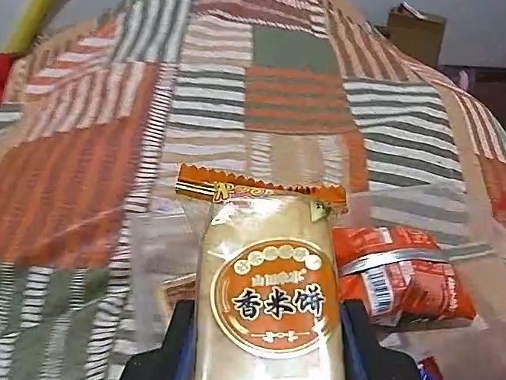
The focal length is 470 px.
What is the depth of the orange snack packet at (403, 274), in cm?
32.3
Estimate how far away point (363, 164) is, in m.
0.44
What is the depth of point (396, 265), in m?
0.30
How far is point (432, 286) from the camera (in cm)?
30.1
